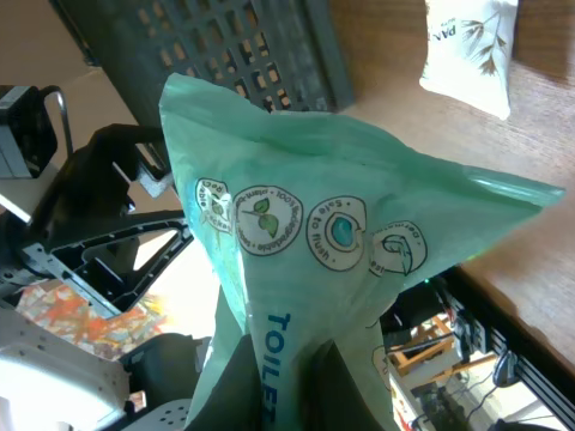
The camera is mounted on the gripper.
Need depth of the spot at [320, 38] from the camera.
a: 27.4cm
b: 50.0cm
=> b
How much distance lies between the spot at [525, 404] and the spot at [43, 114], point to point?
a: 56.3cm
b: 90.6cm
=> a
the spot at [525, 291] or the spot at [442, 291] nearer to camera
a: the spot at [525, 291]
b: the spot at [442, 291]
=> a
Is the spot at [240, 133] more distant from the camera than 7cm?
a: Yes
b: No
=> a
